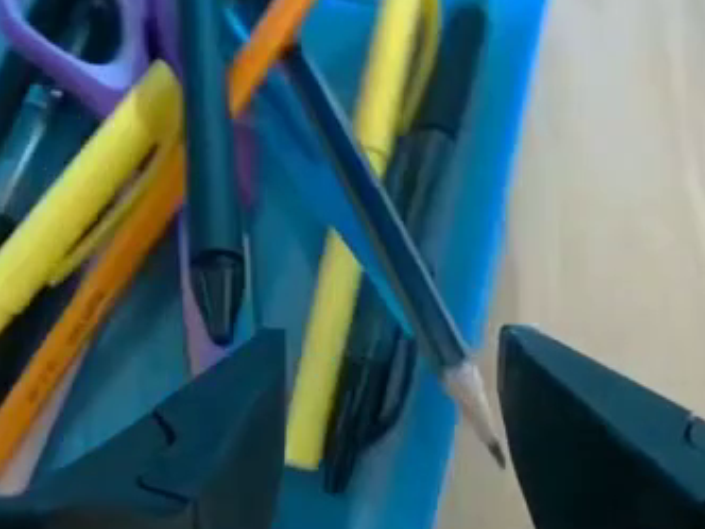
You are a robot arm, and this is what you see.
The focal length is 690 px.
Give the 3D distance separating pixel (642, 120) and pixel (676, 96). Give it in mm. 13 millimetres.
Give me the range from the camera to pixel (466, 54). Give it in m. 0.182 metres.
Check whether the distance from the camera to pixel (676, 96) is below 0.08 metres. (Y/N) N.
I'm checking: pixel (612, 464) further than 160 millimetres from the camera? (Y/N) N.
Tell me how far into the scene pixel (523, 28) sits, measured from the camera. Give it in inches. 7.5 inches.
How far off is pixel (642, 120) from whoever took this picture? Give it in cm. 19.2 centimetres.
